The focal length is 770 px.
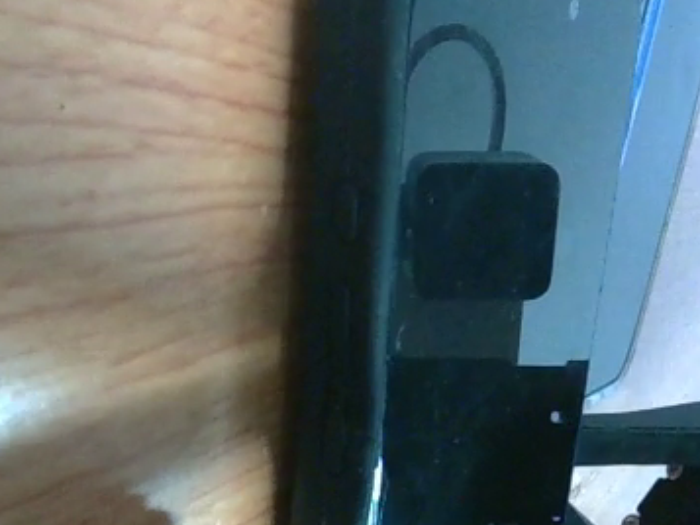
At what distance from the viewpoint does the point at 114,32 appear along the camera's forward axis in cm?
7.0

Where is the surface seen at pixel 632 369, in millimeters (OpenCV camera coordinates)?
(117, 44, 318)

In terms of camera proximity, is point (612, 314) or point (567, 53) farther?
point (612, 314)

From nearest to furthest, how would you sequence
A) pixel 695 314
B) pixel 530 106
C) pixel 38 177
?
pixel 38 177 < pixel 530 106 < pixel 695 314

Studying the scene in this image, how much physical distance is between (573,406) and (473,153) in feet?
0.176

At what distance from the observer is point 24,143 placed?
6.4cm

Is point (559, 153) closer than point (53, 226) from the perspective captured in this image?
No

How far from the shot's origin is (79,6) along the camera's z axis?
6.6 centimetres

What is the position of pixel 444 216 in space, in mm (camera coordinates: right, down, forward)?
(12, -6, 100)

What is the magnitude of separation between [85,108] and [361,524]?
0.211ft

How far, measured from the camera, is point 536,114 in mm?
113

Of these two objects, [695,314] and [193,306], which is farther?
[695,314]

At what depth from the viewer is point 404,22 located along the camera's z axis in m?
0.086

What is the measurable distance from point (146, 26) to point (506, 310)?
2.63 inches

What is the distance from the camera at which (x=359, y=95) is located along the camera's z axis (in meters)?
0.087

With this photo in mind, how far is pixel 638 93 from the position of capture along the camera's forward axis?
0.606 feet

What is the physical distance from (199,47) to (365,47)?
19 mm

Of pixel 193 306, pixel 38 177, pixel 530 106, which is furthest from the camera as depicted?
pixel 530 106

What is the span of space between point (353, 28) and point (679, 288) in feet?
1.070

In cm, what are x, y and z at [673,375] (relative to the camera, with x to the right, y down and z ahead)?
(17.7, 6.2, 42.0)

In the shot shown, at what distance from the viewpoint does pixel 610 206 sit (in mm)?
135

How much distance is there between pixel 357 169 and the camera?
89mm
